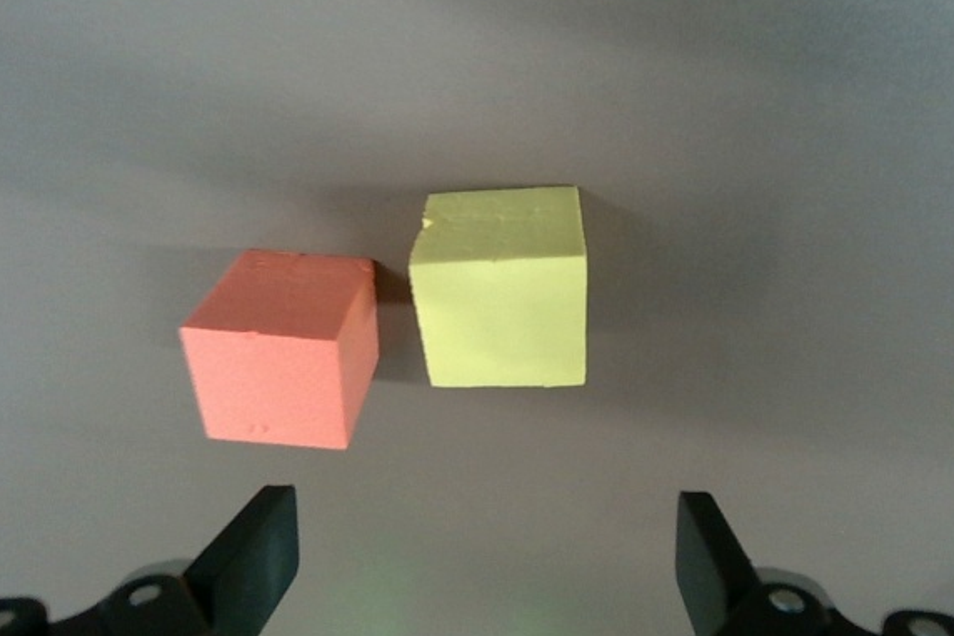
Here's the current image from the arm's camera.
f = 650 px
The in-plane displacement between the gripper axis and the loose orange block at 282,348 amounts to 0.08 metres to the left and 0.03 metres up.
Viewed through the wrist-mounted camera, the loose yellow block at 499,287 is displaced vertically from the gripper's boresight by 0.05 metres up.
